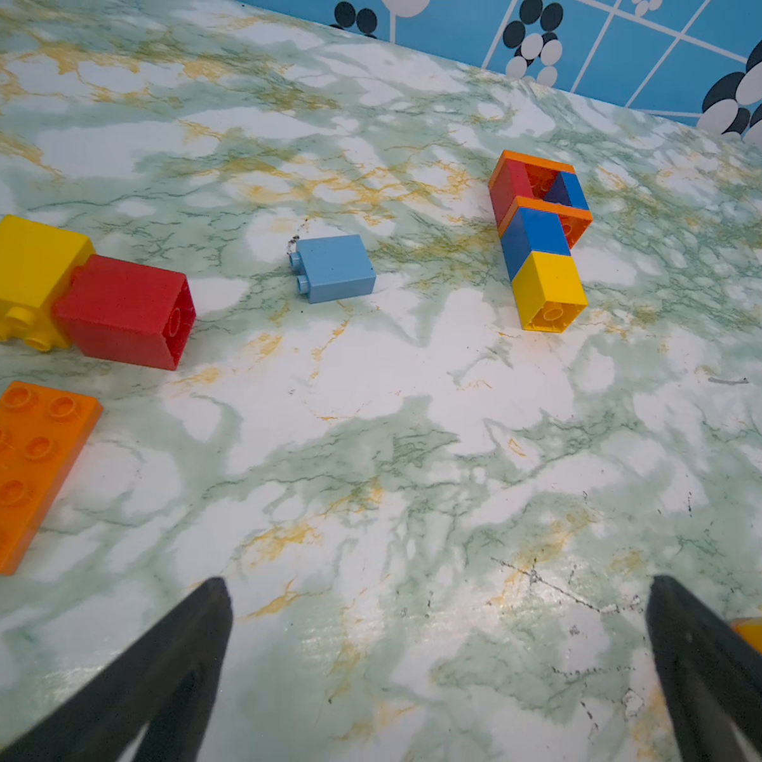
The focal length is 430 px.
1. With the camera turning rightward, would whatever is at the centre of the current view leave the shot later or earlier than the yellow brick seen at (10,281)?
later
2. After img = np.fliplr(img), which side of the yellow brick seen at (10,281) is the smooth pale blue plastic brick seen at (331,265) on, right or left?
left
